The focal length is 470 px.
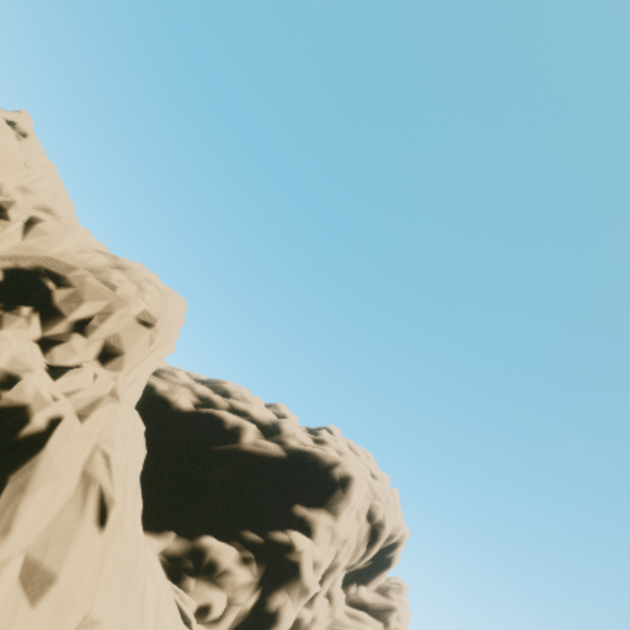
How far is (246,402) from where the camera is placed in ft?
112

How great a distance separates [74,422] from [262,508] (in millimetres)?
18301

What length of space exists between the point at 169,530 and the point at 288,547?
6827 mm

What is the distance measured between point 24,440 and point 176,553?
15.0 m

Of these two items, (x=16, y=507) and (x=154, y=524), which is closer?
(x=16, y=507)

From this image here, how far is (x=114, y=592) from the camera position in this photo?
35.2 feet

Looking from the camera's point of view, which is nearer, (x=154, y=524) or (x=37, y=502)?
(x=37, y=502)

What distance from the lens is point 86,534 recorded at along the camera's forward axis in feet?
34.9

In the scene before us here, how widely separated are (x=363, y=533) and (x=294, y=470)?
9312 millimetres

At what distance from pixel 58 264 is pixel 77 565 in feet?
43.0

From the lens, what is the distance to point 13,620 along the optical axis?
337 inches

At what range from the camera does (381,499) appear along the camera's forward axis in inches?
1495

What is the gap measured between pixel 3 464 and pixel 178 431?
19.1 metres

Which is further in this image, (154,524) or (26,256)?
(154,524)

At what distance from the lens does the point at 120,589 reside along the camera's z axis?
1104 centimetres

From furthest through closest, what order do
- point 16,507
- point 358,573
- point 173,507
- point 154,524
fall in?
point 358,573
point 173,507
point 154,524
point 16,507

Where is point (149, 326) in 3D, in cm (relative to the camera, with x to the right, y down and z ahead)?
(-701, 35, 1998)

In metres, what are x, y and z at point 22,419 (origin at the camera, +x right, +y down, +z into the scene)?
(-6.98, 2.41, 11.60)

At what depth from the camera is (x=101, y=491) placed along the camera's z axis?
461 inches

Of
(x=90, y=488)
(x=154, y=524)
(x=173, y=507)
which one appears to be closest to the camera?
(x=90, y=488)

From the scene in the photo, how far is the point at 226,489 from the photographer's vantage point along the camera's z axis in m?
27.8

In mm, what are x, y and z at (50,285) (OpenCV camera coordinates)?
(-10055, -1223, 17850)

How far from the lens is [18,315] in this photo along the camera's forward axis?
16326 millimetres
